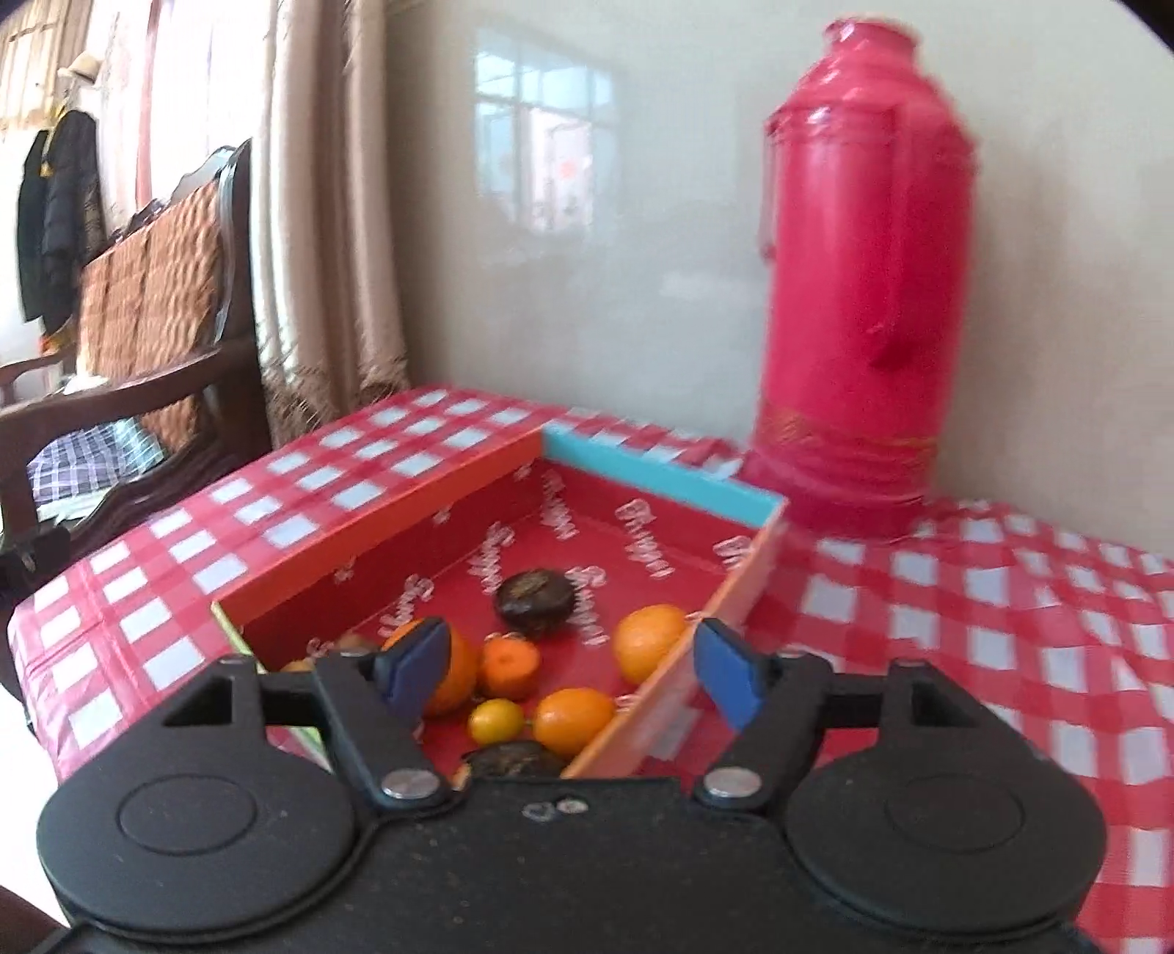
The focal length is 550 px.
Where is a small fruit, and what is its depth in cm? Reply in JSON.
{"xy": [509, 666], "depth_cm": 23.5}
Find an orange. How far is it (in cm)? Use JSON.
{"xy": [646, 641], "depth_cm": 23.1}
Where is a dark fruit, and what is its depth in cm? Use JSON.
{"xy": [535, 601], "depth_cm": 26.3}
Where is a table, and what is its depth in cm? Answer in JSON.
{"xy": [990, 609], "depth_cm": 27.4}
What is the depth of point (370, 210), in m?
0.563
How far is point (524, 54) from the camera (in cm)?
45.3
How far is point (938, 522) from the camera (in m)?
0.360
